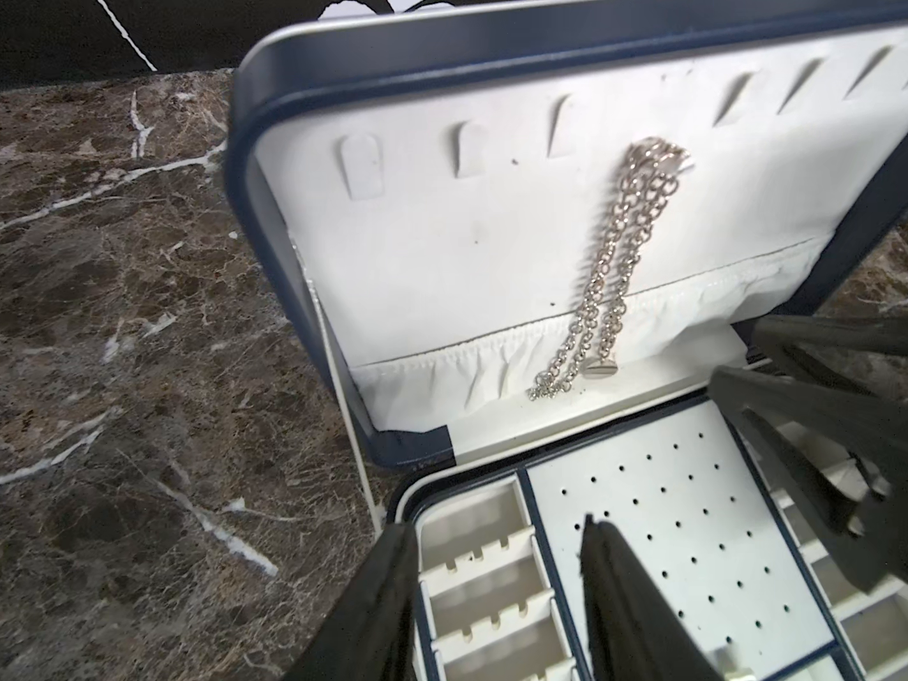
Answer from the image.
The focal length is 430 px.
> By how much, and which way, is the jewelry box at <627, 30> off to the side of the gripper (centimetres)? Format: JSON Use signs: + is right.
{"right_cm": 2.9}
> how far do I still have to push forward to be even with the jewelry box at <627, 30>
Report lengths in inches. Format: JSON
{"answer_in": 1.9}
